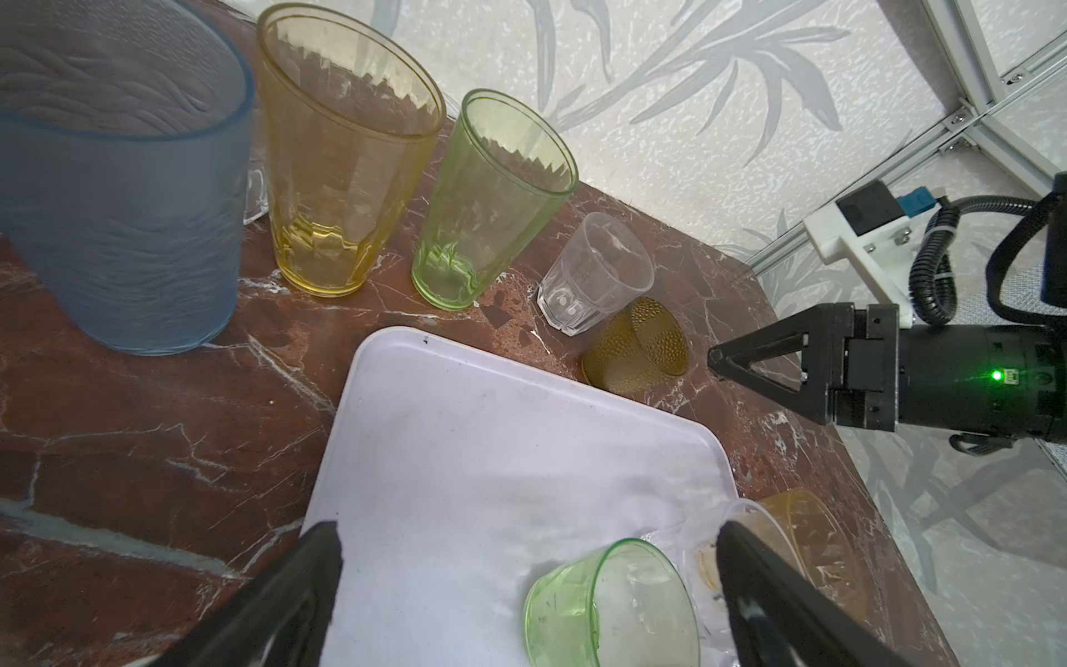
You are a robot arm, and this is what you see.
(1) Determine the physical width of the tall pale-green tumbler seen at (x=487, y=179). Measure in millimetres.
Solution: Around 74 millimetres across.
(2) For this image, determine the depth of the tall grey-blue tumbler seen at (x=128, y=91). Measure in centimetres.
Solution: It's about 15.7 centimetres away.
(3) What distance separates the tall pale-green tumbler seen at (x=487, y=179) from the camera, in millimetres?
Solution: Depth: 212 millimetres.
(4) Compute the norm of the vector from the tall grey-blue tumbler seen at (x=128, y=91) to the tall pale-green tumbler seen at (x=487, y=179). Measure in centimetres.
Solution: Around 15.5 centimetres.
